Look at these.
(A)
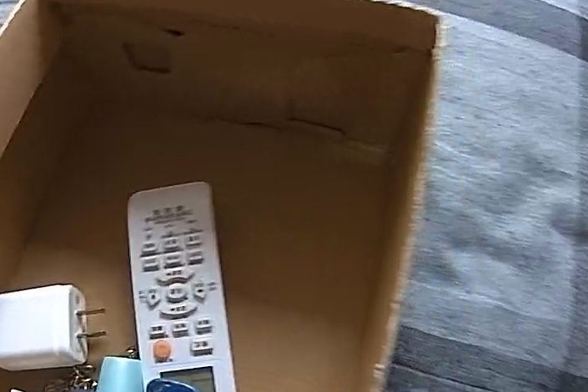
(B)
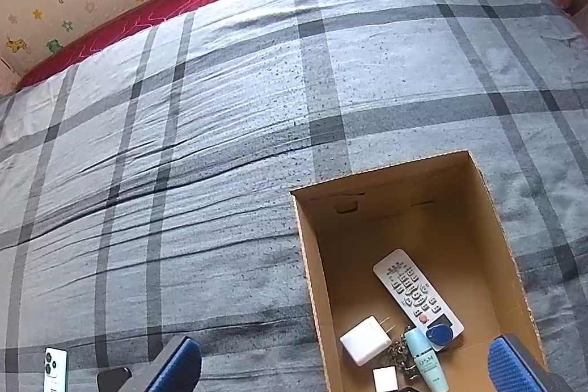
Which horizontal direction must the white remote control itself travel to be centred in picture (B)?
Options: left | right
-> left
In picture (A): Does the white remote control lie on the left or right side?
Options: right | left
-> left
